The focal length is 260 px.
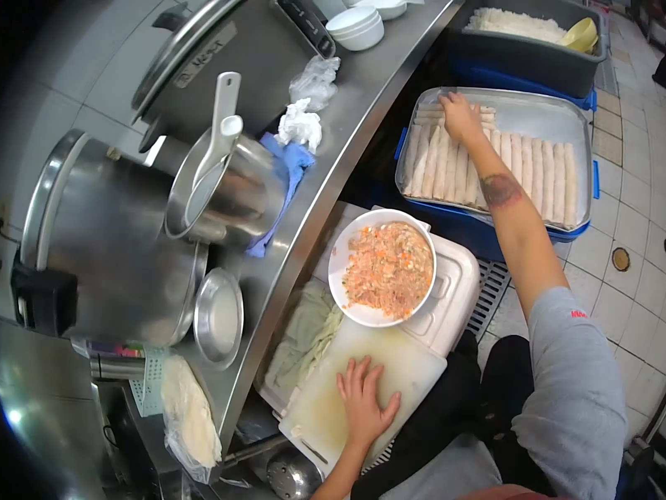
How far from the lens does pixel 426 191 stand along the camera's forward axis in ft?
1.736

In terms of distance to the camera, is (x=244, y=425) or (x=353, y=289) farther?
(x=244, y=425)

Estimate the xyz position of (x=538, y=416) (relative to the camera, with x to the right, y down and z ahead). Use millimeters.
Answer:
(157, 131, 120)

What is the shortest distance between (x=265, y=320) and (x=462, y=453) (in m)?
0.313

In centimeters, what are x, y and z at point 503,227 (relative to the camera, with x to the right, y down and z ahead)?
(24.1, -3.6, 31.0)

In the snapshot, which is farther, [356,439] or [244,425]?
[244,425]

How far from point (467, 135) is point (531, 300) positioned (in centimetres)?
31.4

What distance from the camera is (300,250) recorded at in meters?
0.361

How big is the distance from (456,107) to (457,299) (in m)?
0.374

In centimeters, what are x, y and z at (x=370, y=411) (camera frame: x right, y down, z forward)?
(5.5, 26.9, 36.6)

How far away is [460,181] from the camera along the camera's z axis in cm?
48.6

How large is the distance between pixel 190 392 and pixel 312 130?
536 mm

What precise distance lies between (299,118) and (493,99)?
1.655ft

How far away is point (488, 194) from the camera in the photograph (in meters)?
0.345

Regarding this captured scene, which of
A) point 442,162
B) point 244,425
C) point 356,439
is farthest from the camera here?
point 244,425

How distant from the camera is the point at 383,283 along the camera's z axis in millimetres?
432

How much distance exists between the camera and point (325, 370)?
0.482 m

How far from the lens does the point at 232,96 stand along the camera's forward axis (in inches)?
11.09

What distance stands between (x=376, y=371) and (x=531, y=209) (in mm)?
359

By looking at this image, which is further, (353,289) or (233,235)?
(353,289)

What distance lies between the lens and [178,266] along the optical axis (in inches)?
17.81

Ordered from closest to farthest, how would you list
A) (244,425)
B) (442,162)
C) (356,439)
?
1. (356,439)
2. (442,162)
3. (244,425)

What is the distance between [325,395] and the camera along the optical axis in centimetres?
46.4
